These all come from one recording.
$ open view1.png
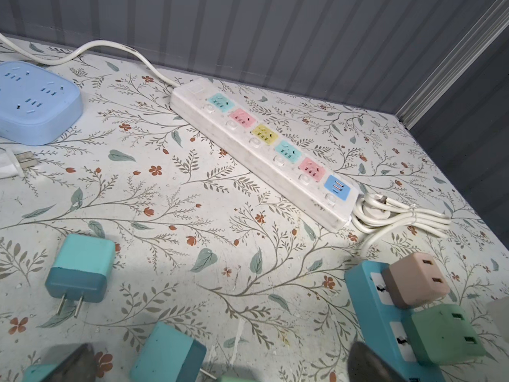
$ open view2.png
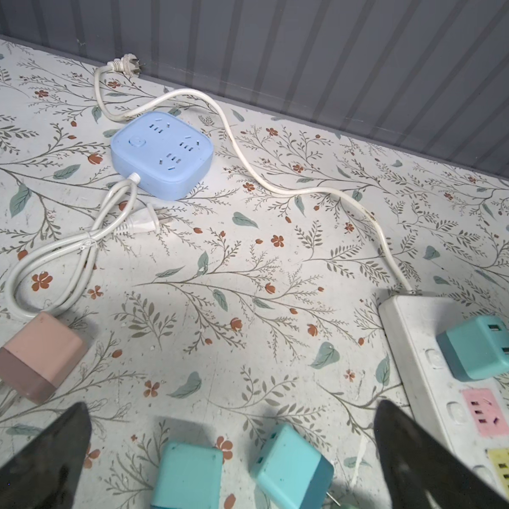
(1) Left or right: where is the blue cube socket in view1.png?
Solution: left
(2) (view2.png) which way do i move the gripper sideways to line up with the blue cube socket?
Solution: left
